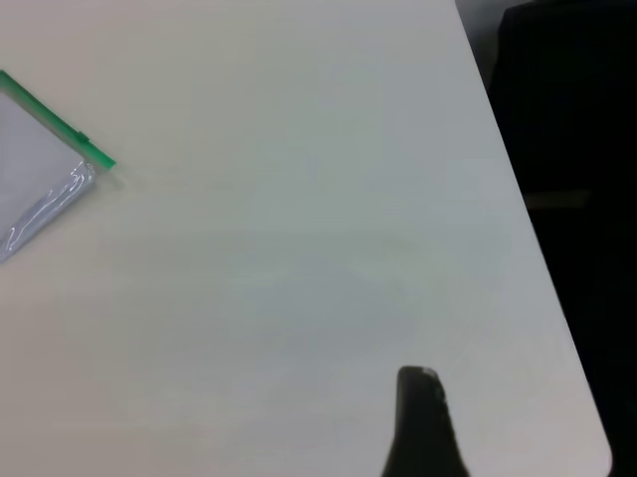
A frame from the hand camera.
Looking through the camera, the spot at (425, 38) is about sixty-six centimetres away.
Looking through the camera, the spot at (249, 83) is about sixty-one centimetres away.
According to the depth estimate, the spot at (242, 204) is fifty-four centimetres from the camera.
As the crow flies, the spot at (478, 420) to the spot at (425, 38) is forty-one centimetres.
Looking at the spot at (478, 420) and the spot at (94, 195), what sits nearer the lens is the spot at (478, 420).
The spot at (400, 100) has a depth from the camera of sixty-two centimetres.
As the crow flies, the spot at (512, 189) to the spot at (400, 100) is fourteen centimetres.
